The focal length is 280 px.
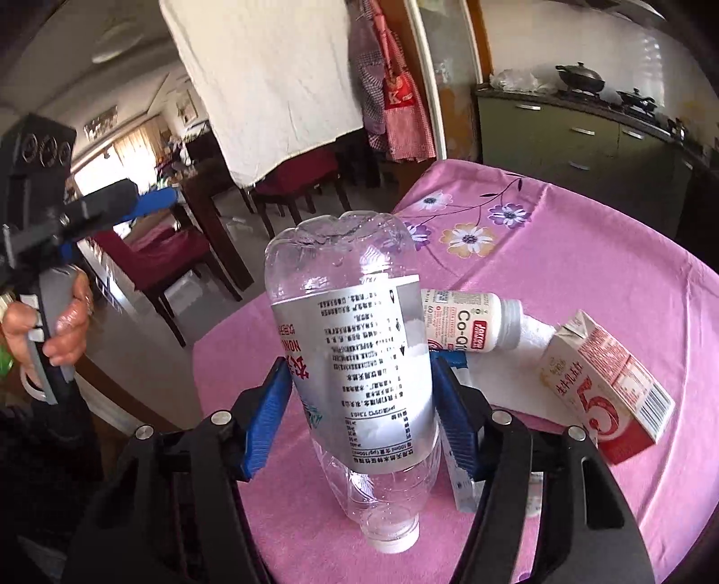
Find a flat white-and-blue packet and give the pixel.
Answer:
(457, 472)

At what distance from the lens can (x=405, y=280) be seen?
92mm

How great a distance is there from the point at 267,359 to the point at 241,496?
13.5 cm

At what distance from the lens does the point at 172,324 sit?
1380mm

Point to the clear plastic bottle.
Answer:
(351, 342)

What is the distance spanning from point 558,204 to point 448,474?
37.6 centimetres

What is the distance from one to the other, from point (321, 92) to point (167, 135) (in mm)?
4845

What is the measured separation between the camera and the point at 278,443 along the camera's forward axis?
0.192 m

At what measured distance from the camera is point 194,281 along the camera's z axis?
1.966 m

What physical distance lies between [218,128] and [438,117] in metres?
0.880

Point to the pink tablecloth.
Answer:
(607, 269)

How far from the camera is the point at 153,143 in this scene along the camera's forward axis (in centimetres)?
348.5

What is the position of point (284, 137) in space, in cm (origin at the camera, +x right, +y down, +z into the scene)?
(-26.3, -57.6, 86.6)

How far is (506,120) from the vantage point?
47.31 inches

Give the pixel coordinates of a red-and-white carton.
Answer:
(607,386)

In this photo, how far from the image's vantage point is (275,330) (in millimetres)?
281

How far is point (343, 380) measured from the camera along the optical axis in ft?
0.283

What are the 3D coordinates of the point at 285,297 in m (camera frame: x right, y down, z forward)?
(-0.024, 0.000, 0.090)

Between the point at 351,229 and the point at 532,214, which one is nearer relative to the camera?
the point at 351,229

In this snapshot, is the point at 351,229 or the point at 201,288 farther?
the point at 201,288

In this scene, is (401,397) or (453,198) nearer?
(401,397)

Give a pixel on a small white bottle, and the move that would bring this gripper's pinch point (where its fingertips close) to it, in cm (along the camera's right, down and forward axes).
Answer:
(468, 325), offset (7.7, -1.6, 5.4)
